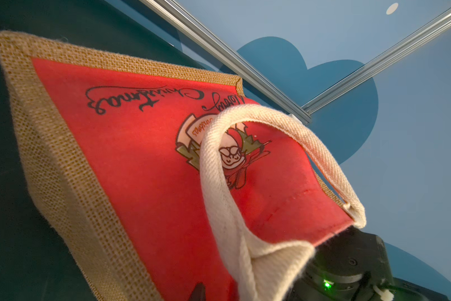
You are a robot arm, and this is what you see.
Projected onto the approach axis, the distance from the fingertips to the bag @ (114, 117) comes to 0.08 meters.
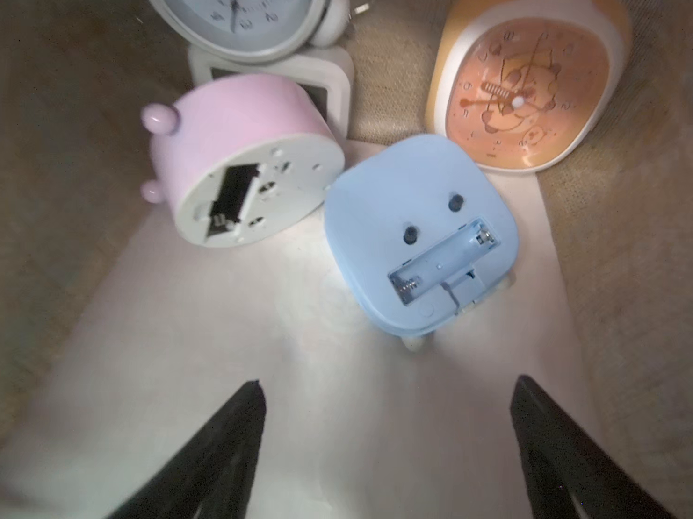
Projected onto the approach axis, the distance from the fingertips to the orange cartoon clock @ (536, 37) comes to 0.12 meters.
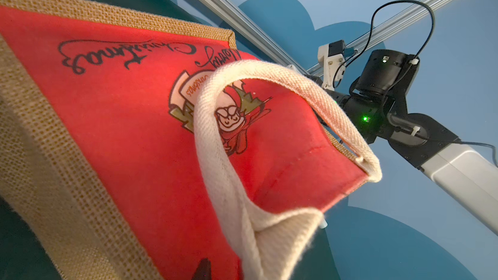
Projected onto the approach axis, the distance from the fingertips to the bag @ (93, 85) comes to 0.06 meters.
